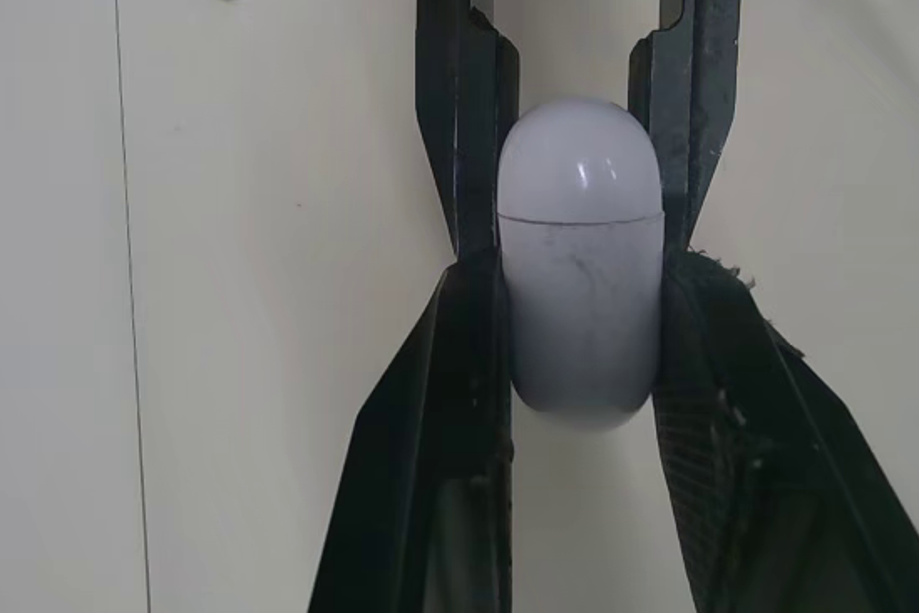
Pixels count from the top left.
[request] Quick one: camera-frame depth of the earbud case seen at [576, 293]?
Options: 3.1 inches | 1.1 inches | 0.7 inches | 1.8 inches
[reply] 3.1 inches
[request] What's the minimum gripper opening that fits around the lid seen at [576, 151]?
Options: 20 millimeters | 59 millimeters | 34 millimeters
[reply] 20 millimeters
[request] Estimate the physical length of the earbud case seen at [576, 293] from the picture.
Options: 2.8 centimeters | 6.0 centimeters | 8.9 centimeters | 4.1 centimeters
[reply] 4.1 centimeters
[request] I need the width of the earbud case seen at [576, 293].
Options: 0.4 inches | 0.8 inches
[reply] 0.8 inches
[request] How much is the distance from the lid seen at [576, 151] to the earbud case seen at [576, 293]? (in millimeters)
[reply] 17 millimeters
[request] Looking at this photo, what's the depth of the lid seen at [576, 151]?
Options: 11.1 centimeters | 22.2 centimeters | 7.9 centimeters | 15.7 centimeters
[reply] 7.9 centimeters
